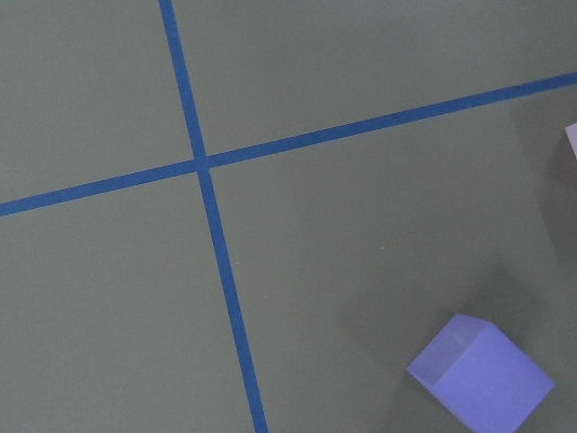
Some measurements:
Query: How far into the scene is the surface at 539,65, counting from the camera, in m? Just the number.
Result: 0.425
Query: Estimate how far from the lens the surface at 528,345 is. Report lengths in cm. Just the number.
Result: 41.0
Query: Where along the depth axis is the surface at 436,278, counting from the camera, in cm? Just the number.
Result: 40.7
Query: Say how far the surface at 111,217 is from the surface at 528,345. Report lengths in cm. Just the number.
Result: 35.0
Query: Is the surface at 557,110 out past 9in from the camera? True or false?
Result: true
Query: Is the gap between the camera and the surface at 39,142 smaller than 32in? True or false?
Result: true
